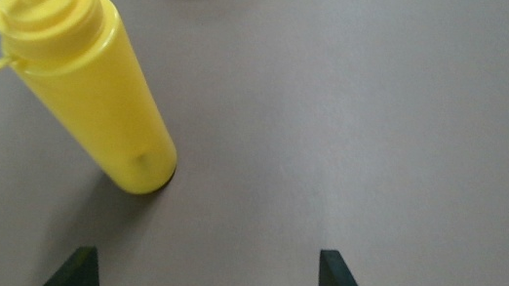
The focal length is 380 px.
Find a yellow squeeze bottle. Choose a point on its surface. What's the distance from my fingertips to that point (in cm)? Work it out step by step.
Where the fingertips would meet: at (212, 258), depth ≈ 16.4 cm
Yellow squeeze bottle: at (64, 40), depth ≈ 13.3 cm
Forward = object depth − fingertip depth = 13.3 − 16.4 = -3.1 cm
Right of the fingertips ≈ -5.0 cm
Down from the fingertips ≈ -8.8 cm
Total distance = √(forward² + right² + down²) = √((-3.1)² + (-5.0)² + (-8.8)²) = 10.6 cm
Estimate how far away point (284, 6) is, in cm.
33.8
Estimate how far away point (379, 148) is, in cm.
26.4
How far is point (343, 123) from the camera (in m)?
0.275
